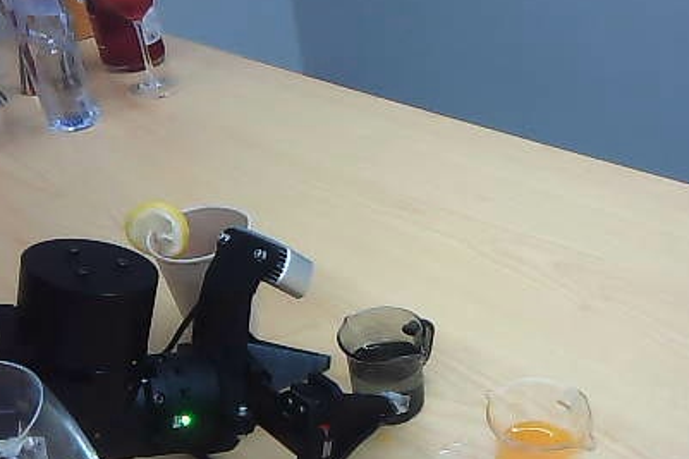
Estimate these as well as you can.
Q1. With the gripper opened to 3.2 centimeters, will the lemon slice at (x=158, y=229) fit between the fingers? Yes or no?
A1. No.

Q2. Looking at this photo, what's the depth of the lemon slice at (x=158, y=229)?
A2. 57.3 centimeters.

